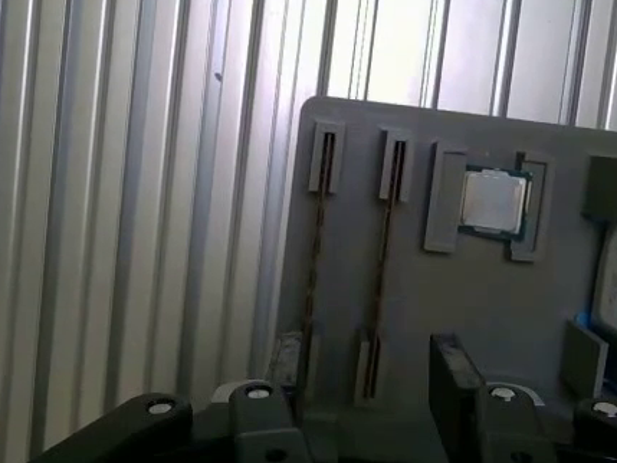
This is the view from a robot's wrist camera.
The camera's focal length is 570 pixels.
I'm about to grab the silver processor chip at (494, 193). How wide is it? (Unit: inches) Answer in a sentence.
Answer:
The physical width of the silver processor chip at (494, 193) comes out to 1.3 inches.
